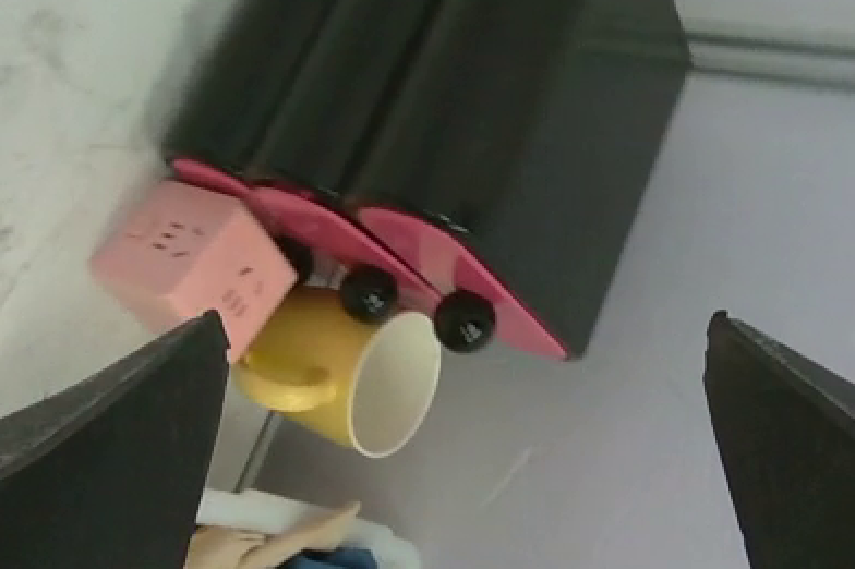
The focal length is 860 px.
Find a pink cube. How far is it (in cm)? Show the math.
Position in the image: (186, 253)
Endpoints: (133, 211), (260, 323)
Span in pixels = √((260 - 133)² + (323 - 211)²) = 169 px
True span ≈ 8.2 cm
Depth = focal length × true span / span in pixels = 860 × 8.2 / 169 = 41.7 cm
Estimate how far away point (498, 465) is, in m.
0.538
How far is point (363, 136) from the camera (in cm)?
36.0
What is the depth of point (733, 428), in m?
0.132
